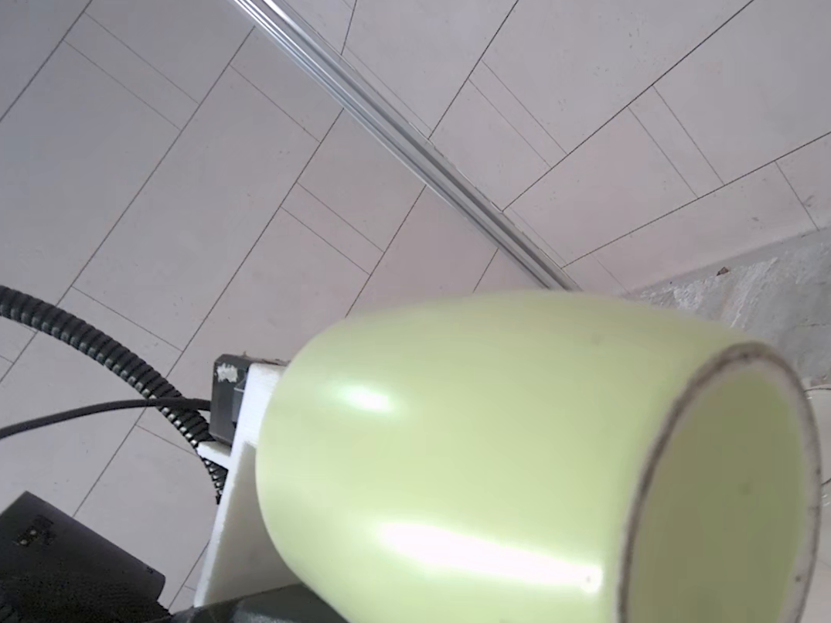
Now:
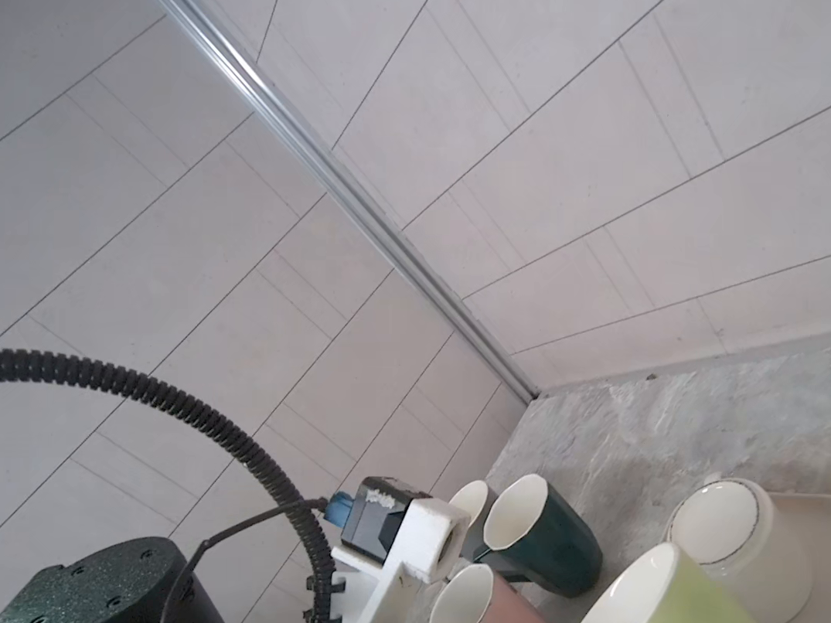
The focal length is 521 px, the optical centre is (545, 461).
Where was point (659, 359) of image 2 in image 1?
[733, 248]
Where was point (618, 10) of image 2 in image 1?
out of view
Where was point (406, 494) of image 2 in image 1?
moved
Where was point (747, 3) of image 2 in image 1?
out of view
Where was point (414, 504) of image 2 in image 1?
moved
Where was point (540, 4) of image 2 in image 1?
out of view
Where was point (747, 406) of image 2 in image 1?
out of view
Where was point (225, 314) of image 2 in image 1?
[259, 260]
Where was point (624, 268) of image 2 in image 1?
[682, 139]
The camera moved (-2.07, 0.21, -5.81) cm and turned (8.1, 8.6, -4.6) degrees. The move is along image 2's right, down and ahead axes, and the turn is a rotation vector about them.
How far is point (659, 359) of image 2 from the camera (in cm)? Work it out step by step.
Match in image 1: (733, 248)
Lens distortion: small, but non-square pixels can throw off triangulation
Depth ≈ 73.7 cm
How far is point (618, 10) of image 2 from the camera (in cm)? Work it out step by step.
Match in image 1: out of view, so can't triangulate
Depth ≈ 43.4 cm
